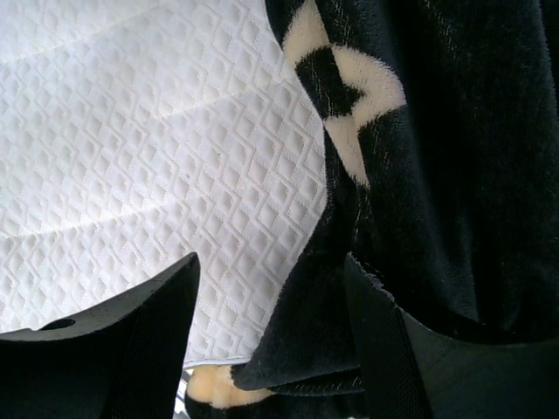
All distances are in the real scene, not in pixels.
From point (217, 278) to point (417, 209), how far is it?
0.11m

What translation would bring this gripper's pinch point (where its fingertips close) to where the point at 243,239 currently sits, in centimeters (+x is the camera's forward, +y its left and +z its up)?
(3.9, 1.6, 0.5)

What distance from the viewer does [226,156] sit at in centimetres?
18.9

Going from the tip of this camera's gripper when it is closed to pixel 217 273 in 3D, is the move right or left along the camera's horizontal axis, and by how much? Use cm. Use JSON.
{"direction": "left", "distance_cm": 3.1}

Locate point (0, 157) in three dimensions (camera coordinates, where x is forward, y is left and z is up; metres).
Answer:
(0.234, 0.193, 0.038)

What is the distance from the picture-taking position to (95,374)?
0.06m

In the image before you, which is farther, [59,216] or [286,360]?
[59,216]

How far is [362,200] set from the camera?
139 mm

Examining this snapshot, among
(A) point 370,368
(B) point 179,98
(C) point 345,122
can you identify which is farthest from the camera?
(B) point 179,98

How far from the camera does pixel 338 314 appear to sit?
0.15 metres

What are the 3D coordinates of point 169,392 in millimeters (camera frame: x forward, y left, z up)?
(106, 34, -56)

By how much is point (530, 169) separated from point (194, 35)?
18.1 cm

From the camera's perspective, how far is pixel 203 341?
0.20 metres

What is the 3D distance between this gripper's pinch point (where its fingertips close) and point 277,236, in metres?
0.04

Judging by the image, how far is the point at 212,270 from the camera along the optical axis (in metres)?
0.19

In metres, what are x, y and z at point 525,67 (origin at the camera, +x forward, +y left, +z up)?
(0.115, -0.084, 0.049)

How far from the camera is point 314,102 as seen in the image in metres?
0.15

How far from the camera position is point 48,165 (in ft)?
0.73

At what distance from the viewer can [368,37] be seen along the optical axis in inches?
5.00

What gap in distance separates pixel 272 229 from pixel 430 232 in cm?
8.4

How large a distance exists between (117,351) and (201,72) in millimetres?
165

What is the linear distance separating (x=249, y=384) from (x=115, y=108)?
17.6 cm

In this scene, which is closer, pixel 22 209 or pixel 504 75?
pixel 504 75

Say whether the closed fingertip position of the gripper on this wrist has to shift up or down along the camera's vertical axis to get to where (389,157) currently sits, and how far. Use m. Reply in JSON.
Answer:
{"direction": "up", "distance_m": 0.040}

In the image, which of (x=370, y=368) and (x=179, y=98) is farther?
(x=179, y=98)

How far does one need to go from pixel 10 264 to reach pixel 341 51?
0.814ft

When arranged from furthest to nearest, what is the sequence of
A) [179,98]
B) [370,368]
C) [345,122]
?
[179,98], [345,122], [370,368]
